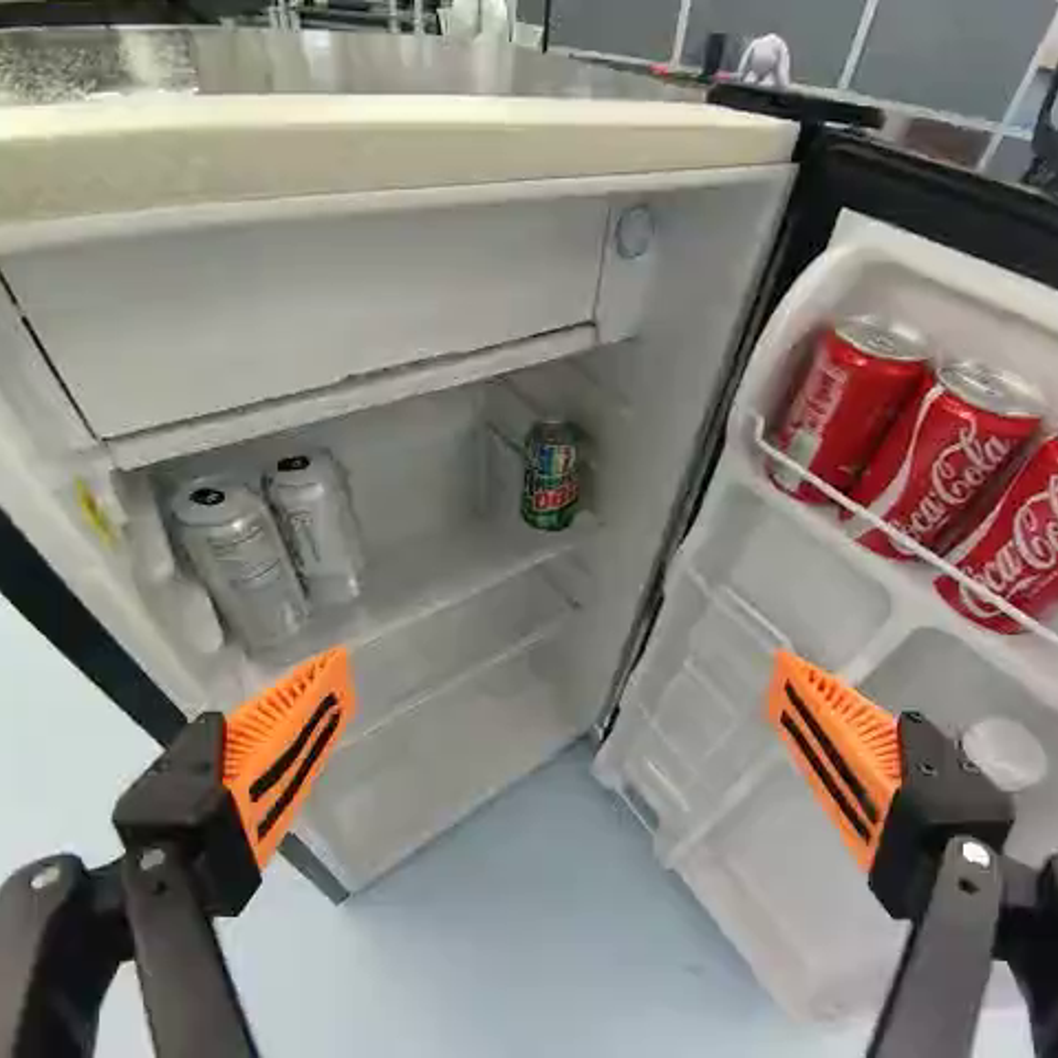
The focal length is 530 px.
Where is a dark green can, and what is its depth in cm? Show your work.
Location: (552, 472)
Edges: (551, 422), (551, 530)
Size in the image = 530 - 422 = 108 px
Physical size ≈ 11.9 cm
Distance from the camera = focal length × physical size / size in the image = 530 × 11.9 / 108 = 58.4 cm
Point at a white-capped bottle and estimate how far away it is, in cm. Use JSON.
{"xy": [1003, 757], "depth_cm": 30.7}
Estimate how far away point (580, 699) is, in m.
0.804
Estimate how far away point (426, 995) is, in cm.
59.7
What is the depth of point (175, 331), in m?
0.255
